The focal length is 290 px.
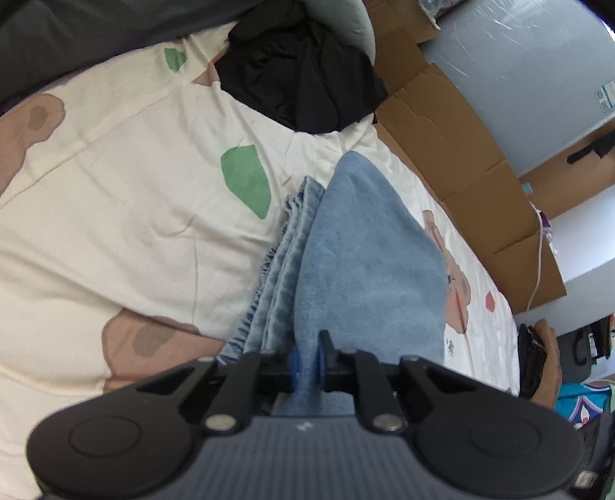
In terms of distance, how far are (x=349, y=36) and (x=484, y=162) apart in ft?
1.410

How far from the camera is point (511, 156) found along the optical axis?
1.729 feet

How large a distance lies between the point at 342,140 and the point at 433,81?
35.9 centimetres

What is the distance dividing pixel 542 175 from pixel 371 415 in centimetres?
88.5

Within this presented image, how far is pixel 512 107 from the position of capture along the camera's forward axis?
0.451 meters

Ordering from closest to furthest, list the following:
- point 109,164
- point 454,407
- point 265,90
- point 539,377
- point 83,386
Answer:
point 454,407, point 83,386, point 109,164, point 265,90, point 539,377

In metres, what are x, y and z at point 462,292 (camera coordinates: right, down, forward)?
(0.303, 0.040, 0.492)

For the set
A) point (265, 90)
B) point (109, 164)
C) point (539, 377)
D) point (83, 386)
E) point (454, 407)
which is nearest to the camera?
point (454, 407)

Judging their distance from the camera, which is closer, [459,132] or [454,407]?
[454,407]

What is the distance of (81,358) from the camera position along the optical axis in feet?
0.441

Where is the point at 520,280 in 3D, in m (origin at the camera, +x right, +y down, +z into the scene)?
(0.602, 0.023, 0.632)

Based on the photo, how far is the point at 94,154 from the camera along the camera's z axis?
0.579 feet

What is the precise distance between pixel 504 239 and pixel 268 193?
659 mm

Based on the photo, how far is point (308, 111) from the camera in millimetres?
327

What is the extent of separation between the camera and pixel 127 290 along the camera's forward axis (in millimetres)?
169

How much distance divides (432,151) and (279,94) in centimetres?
44.7

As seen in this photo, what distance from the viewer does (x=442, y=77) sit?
1.566ft

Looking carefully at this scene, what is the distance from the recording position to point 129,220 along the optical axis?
183 mm

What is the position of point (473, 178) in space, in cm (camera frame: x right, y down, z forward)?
(40.9, -22.8, 58.1)

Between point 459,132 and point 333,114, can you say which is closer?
point 333,114

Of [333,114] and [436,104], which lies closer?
[333,114]

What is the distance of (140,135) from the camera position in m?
0.206

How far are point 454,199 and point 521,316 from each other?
43.1cm
